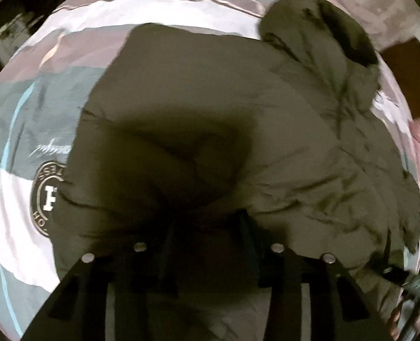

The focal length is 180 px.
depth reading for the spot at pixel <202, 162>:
0.130 m
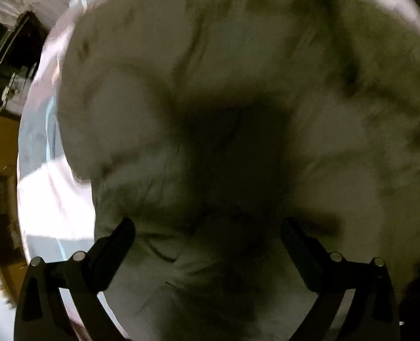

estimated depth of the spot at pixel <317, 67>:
0.109 m
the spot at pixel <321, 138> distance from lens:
0.111 m
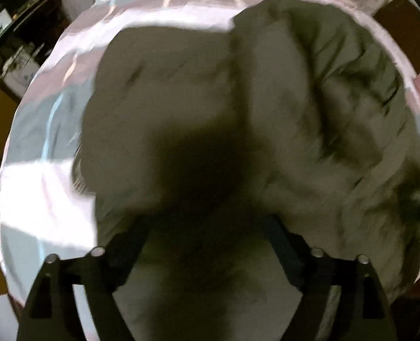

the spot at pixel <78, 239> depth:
0.175 m
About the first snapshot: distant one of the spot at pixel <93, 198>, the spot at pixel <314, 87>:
The spot at pixel <314, 87>
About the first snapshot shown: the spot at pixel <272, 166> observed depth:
0.139 m
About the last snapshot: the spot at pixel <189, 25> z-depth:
0.266 m
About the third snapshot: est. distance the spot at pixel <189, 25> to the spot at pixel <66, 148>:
0.320 m
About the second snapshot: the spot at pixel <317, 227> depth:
0.110 m
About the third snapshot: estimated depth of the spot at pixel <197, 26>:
0.266 m
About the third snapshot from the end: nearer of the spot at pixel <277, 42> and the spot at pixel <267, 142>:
The spot at pixel <267, 142>
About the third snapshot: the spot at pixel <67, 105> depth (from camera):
0.218 m
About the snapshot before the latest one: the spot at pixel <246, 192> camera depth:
0.126 m
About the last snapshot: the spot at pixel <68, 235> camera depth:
0.174 m
